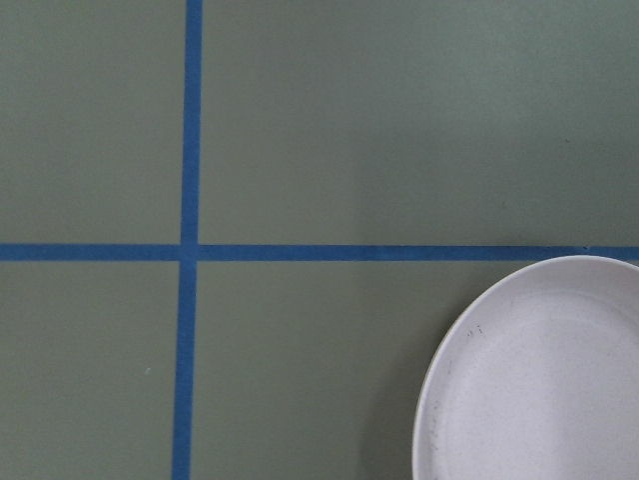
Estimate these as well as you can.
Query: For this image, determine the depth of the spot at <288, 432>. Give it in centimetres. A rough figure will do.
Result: approx. 27 centimetres
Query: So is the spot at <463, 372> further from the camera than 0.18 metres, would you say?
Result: yes
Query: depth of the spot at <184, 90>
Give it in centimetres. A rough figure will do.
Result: approx. 28 centimetres
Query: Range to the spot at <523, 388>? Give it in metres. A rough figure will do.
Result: approx. 0.30 metres
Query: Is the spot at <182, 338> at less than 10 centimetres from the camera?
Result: no
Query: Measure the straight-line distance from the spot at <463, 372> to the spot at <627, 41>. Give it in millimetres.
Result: approx. 274 millimetres
